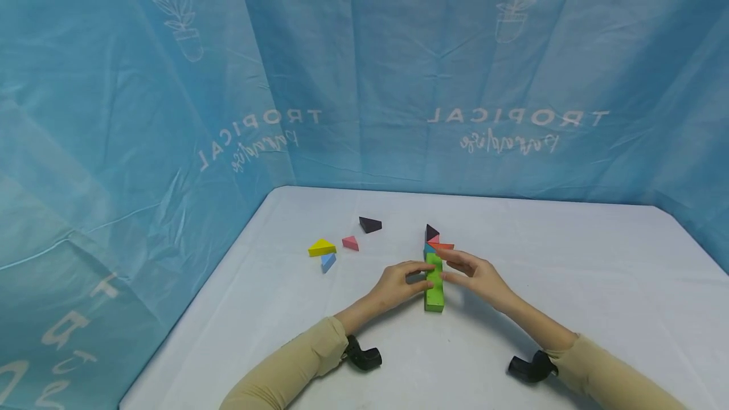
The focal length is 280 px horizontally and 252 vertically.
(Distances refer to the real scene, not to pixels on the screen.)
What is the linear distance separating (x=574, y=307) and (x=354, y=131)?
59.4cm

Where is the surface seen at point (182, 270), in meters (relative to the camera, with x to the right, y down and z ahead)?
(-0.319, 0.125, 0.467)

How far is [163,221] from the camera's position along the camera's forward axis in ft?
1.344

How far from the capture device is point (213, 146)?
21.03 inches

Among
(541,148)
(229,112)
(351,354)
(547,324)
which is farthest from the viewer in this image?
(541,148)

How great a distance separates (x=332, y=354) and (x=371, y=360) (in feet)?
0.196

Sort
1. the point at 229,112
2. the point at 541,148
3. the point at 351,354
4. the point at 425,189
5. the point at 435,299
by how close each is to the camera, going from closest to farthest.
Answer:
the point at 351,354 < the point at 435,299 < the point at 229,112 < the point at 541,148 < the point at 425,189

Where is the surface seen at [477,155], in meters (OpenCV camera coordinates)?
(0.270, -0.135, 0.698)

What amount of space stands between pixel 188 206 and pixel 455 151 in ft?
1.952

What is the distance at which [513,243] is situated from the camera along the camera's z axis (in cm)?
58.4

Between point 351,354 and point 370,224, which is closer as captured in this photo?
point 351,354

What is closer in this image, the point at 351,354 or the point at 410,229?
the point at 351,354

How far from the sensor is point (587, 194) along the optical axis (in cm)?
72.4

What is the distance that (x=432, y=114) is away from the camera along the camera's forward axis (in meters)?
0.642

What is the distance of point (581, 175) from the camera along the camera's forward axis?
687 millimetres

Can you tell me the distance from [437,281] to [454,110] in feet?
1.395

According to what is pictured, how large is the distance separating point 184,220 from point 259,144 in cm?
29.6

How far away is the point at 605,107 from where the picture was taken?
22.24 inches

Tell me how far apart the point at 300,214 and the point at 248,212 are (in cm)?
12.8

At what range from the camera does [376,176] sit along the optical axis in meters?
0.771

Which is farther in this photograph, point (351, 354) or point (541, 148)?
point (541, 148)

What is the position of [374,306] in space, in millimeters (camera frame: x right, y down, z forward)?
(5, 185, 447)

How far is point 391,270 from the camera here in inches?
19.17
